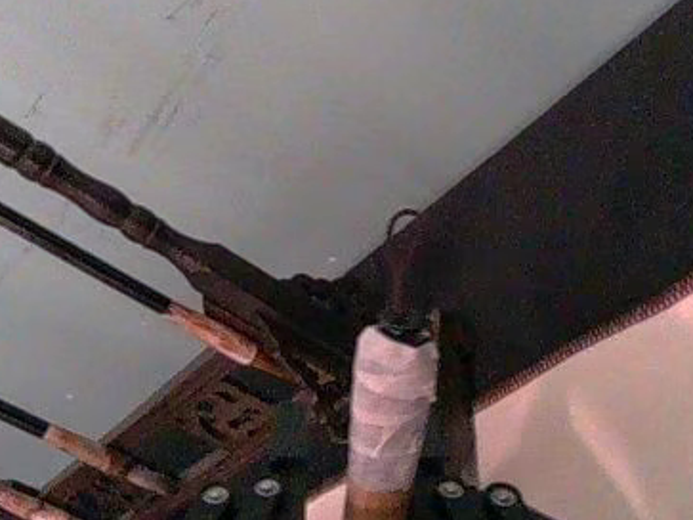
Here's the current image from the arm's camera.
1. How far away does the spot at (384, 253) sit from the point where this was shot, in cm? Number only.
46.4
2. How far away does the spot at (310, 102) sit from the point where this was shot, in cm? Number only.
40.8
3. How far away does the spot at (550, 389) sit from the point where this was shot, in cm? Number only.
29.2
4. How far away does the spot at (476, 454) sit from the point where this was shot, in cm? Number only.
31.0
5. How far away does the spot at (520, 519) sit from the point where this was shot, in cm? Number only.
13.5
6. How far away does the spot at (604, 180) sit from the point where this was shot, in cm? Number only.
32.9
